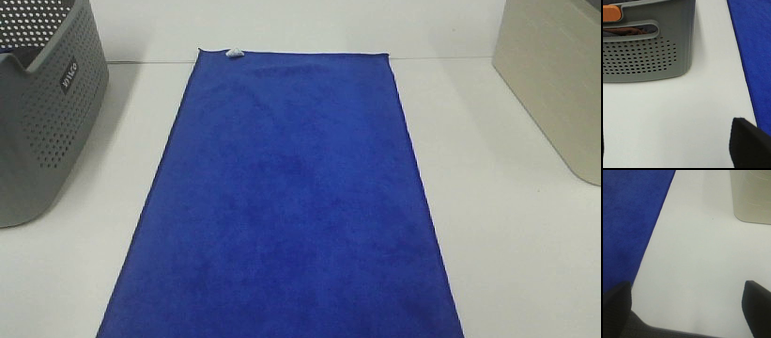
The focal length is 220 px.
Tell me the sideways offset of the grey perforated basket seen at (x=635, y=53) relative to the end effector. Use centimetres. Round it. Write numbers in words.
left five centimetres
Forward distance along the tool axis, fingertips to the grey perforated basket seen at (x=635, y=53)? Use centimetres. Round it. Write numbers in words.
twenty-eight centimetres
